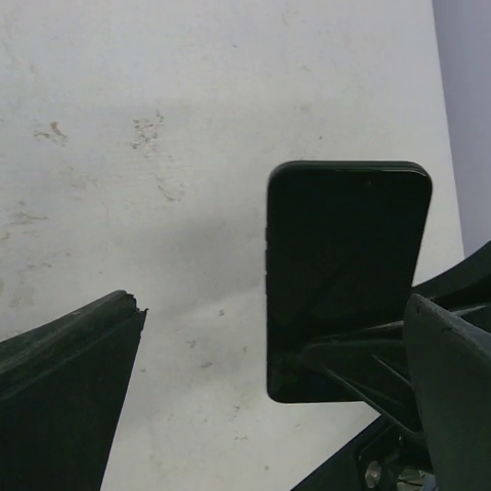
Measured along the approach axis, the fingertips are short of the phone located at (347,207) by 0.05 m.
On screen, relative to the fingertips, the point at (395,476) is lower.
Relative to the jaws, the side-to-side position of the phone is 0.03 m right.
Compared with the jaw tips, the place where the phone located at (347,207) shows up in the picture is higher.
